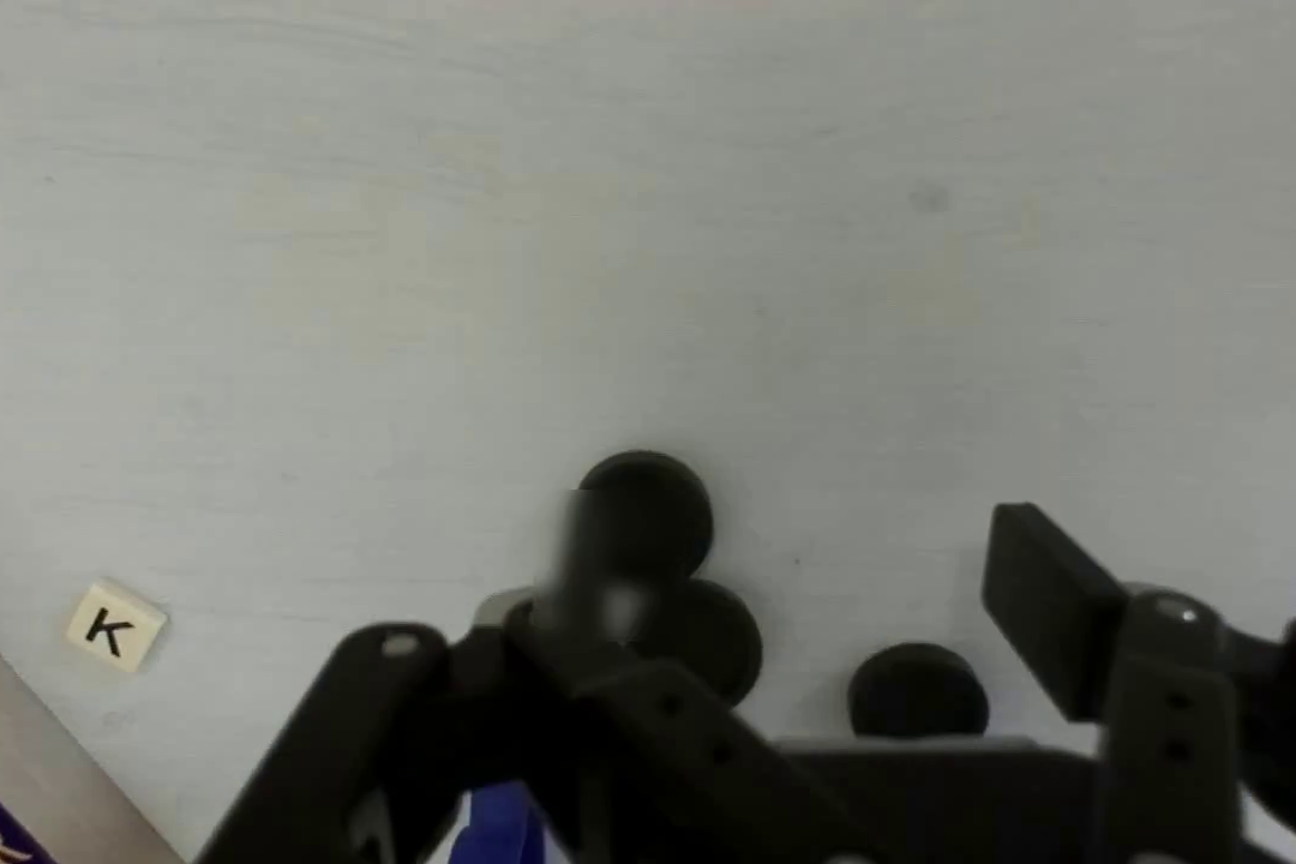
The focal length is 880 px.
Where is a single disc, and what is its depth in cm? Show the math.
Location: (921, 693)
Endpoints: (847, 690), (984, 690)
Apparent size = 984 - 847 = 137 px
True size ≈ 3.0 cm
Depth = focal length × true size / apparent size = 880 × 3.0 / 137 = 19.3 cm
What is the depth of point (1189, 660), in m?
0.108
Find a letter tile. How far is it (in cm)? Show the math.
Location: (117, 627)
Endpoints: (77, 604), (150, 646)
Apparent size = √((150 - 77)² + (646 - 604)²) = 84 px
True size ≈ 2.0 cm
Depth = focal length × true size / apparent size = 880 × 2.0 / 84 = 21.0 cm
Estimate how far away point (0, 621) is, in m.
0.219
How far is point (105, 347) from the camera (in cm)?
19.2
